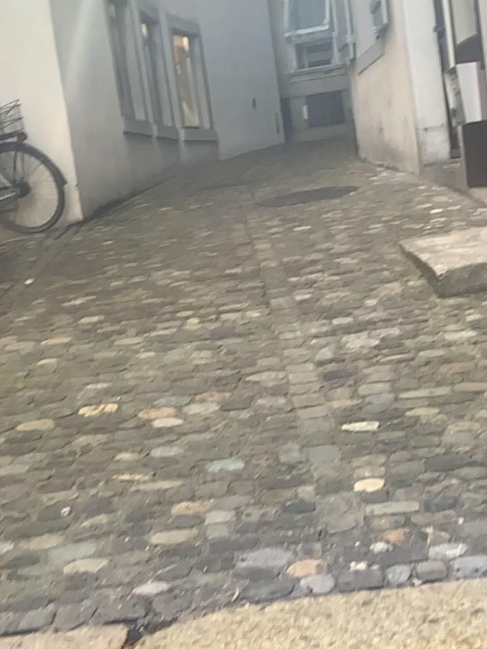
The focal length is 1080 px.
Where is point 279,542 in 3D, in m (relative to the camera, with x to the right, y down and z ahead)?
(0.09, 0.51, 2.51)

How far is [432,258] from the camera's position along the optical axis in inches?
177

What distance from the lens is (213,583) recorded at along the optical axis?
7.79 feet

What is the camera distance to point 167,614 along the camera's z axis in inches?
89.5

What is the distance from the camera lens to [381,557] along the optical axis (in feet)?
7.80

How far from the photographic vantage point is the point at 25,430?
3.42 m

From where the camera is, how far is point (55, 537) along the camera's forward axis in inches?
107

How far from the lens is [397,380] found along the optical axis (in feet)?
11.2

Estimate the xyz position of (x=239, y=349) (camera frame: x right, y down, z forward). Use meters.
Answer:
(-0.01, 0.09, 3.90)

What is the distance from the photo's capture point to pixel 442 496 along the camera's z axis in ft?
8.58

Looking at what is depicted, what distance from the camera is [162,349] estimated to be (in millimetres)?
4017
